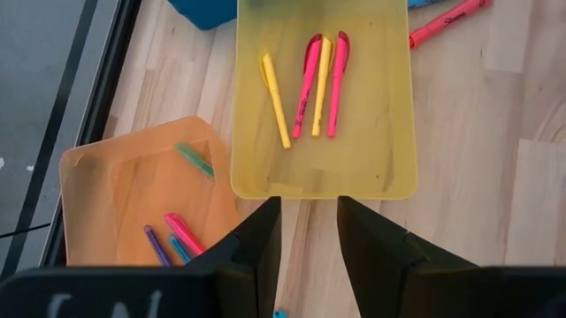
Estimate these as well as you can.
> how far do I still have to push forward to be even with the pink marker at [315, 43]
30 cm
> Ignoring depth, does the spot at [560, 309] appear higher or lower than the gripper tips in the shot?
Lower
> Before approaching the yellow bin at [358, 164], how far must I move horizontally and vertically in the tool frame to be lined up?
Right: 8 cm, then down: 7 cm
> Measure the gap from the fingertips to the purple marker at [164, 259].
31 cm
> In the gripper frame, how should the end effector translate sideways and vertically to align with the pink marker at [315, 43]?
Right: 3 cm, then up: 7 cm
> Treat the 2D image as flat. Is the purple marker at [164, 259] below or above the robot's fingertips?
Below
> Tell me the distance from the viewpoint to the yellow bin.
35 cm
